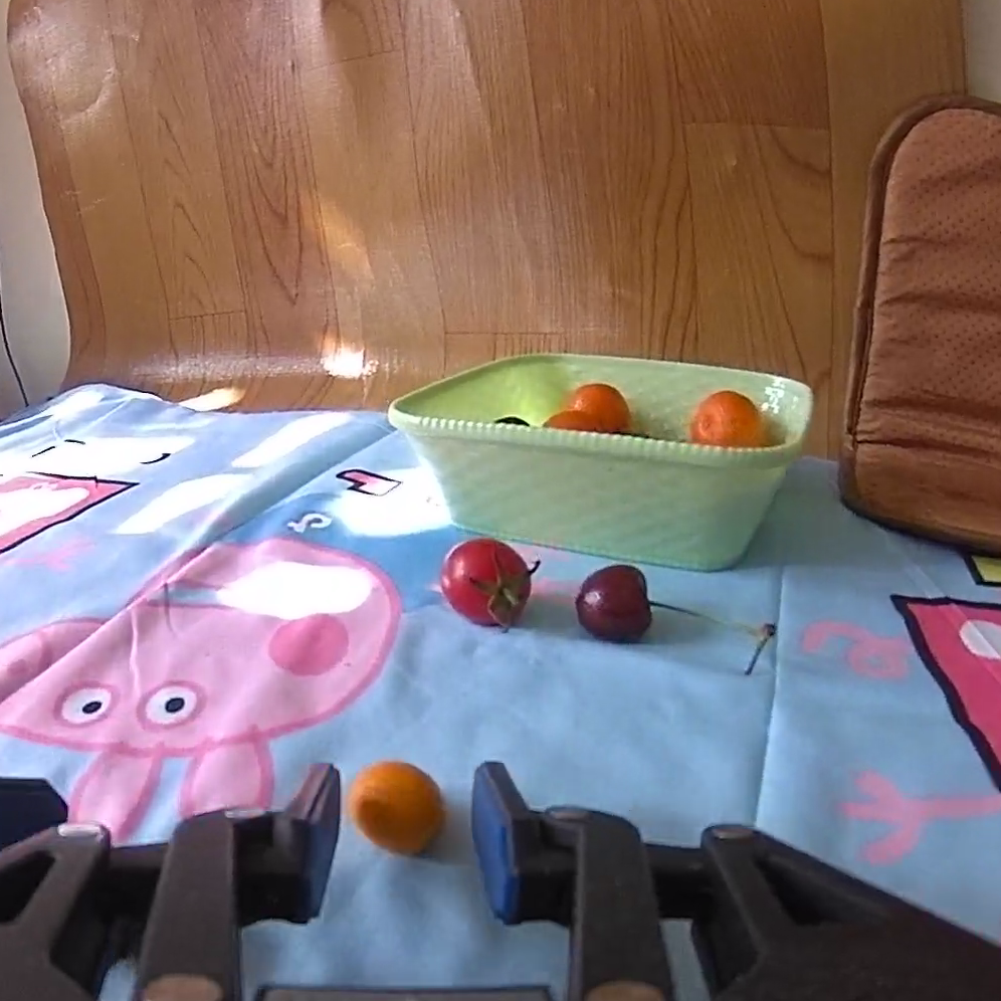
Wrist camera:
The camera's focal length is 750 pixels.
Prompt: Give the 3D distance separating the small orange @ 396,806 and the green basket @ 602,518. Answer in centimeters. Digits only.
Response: 16.3

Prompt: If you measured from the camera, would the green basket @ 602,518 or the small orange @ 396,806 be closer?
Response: small orange

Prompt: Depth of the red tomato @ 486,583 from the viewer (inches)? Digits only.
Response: 9.5

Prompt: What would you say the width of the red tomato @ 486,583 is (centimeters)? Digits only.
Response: 3.1

